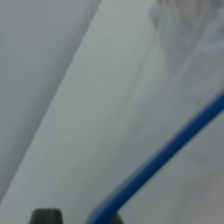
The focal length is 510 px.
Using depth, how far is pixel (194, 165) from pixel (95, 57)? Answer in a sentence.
A string stretched from pixel (194, 165) to pixel (95, 57) would measure 0.099 metres.

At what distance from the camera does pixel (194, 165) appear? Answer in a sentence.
Seen from the camera, pixel (194, 165) lies at a depth of 0.246 metres.

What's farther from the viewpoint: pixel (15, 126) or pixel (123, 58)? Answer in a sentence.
Of pixel (15, 126) and pixel (123, 58), the more distant from the viewpoint is pixel (15, 126).

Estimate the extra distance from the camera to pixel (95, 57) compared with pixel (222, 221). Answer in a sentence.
Taking pixel (222, 221) as the reference, pixel (95, 57) is farther away by 0.087 metres.

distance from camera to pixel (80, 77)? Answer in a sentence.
The depth at pixel (80, 77) is 0.315 metres.

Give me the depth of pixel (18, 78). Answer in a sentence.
The distance between the camera and pixel (18, 78) comes out to 0.328 metres.

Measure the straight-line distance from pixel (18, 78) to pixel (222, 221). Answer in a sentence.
The real-world distance between pixel (18, 78) and pixel (222, 221) is approximately 0.165 metres.

